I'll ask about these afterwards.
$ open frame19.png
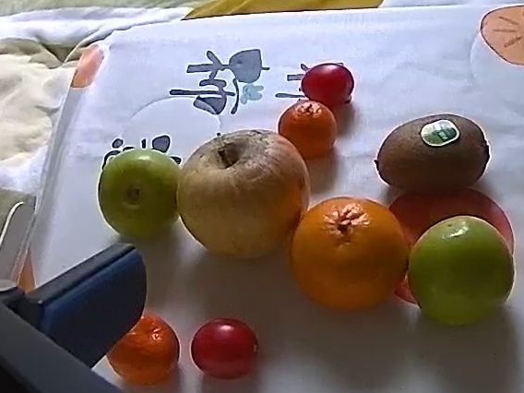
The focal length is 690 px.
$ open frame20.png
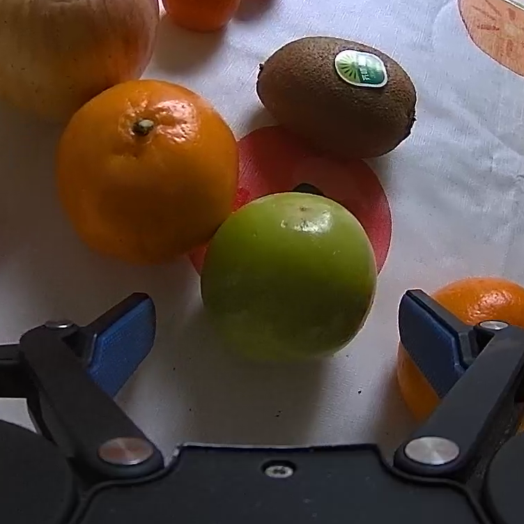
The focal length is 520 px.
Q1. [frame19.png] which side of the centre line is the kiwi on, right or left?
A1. Right.

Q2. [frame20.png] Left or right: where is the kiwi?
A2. Right.

